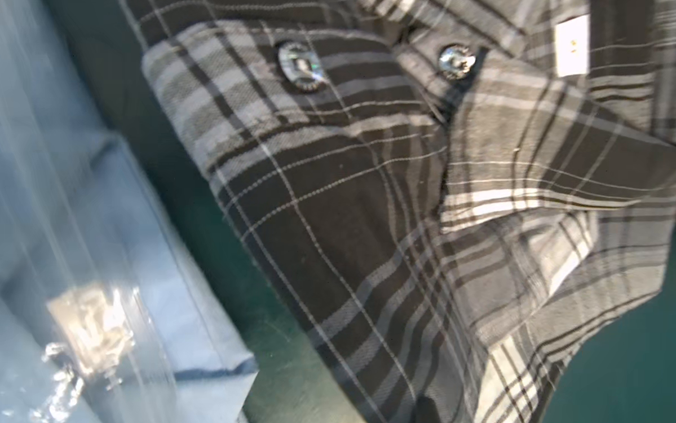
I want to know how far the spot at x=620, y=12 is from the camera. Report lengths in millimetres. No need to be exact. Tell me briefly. I'd say 109 millimetres.
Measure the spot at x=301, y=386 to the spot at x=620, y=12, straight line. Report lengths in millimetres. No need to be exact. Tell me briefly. About 215 millimetres apart.
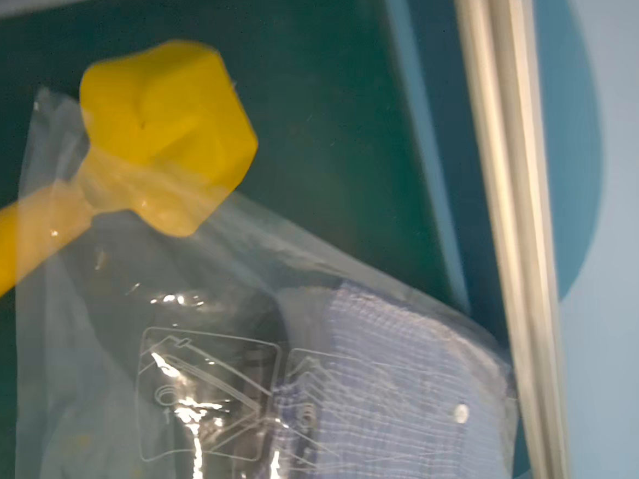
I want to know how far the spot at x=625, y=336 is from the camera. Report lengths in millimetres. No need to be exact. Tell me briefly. I'd say 355 millimetres.
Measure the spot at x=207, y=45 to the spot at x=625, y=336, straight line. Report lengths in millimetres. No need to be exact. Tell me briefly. About 399 millimetres apart.
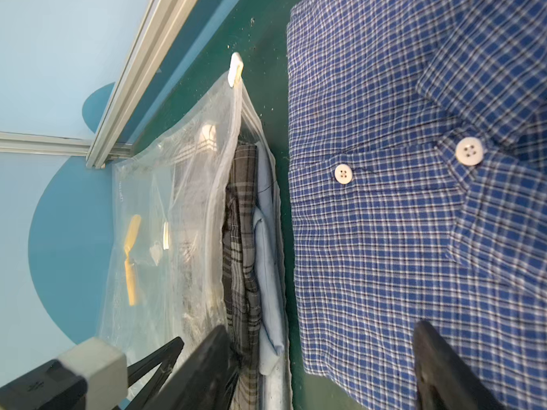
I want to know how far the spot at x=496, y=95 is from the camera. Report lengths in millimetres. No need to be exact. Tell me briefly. I'd say 111 millimetres.
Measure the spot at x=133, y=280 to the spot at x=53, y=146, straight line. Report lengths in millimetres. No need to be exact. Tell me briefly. About 369 millimetres apart.
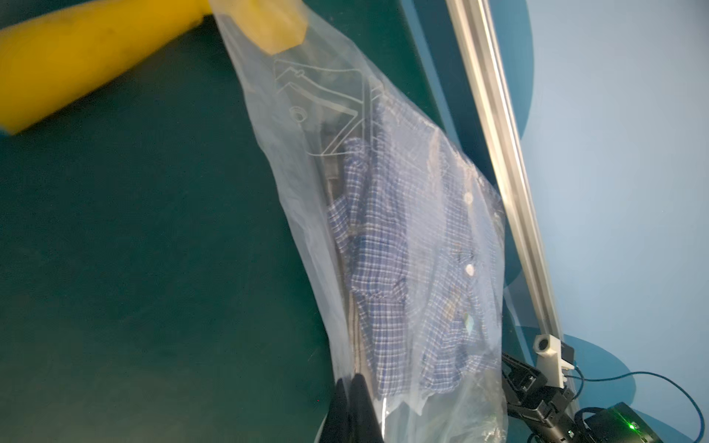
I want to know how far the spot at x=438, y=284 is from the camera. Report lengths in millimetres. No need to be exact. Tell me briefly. I'd say 244 millimetres.
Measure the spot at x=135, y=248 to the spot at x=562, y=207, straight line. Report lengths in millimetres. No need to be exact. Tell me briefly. About 513 millimetres apart.
